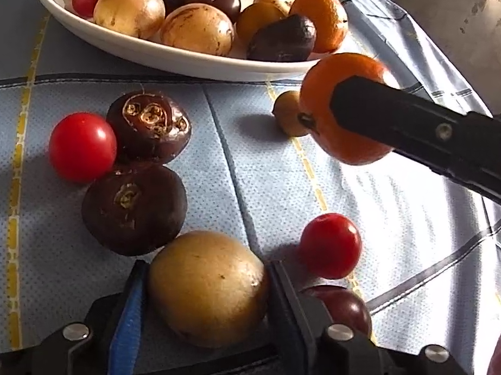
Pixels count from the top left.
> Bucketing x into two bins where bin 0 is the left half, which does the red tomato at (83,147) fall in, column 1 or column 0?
Column 0.
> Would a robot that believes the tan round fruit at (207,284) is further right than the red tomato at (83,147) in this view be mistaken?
No.
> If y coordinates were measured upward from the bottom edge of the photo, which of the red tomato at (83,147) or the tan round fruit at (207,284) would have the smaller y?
The tan round fruit.
